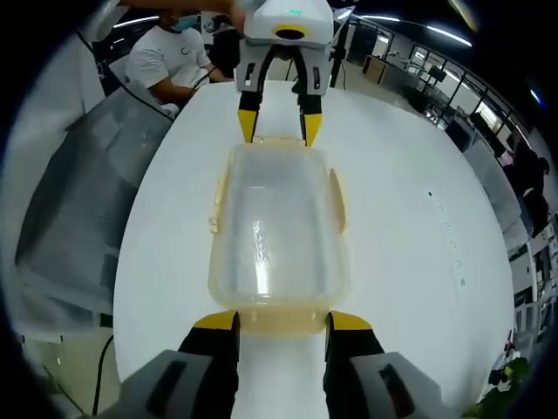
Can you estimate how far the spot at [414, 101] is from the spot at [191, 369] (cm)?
505.8
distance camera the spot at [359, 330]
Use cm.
7.7
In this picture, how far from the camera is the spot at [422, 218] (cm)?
27.3
